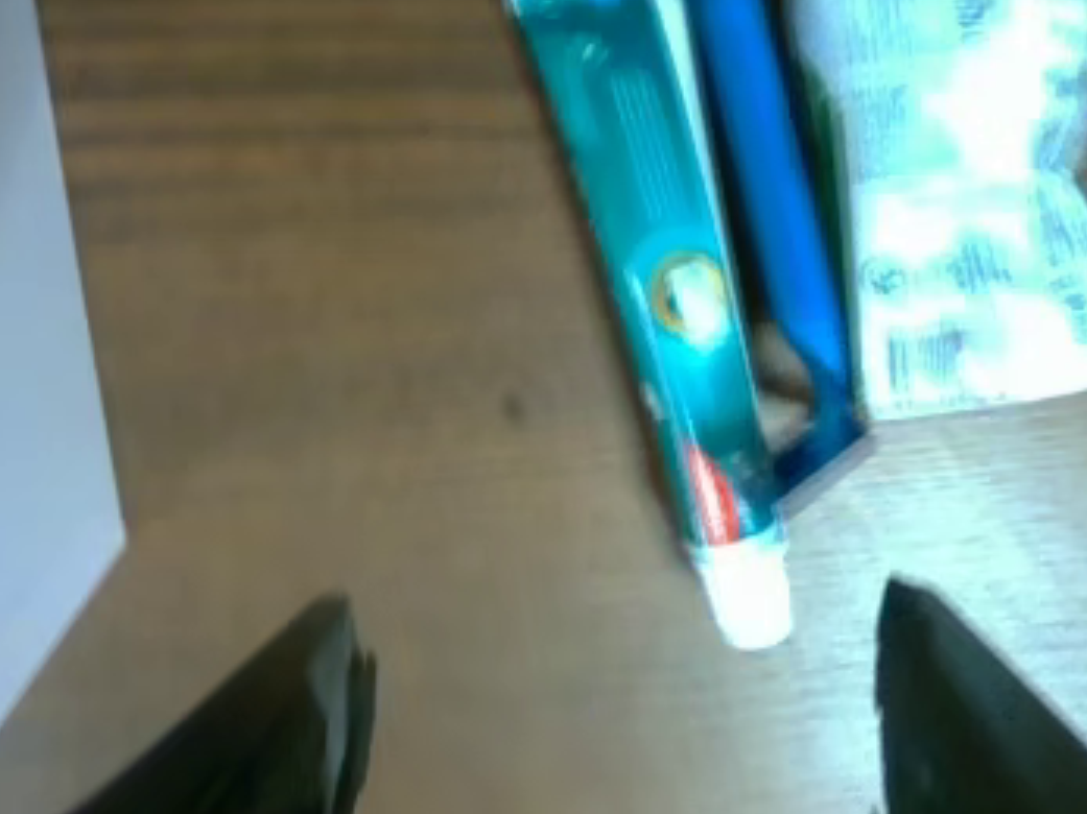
Which half of the photo would a careless crop have to discard to lose the white cap at 747,580, left or right?
right
In a horizontally flipped print of this photo, which half, left or right, should you tell a friend to check for the white cap at 747,580?
left
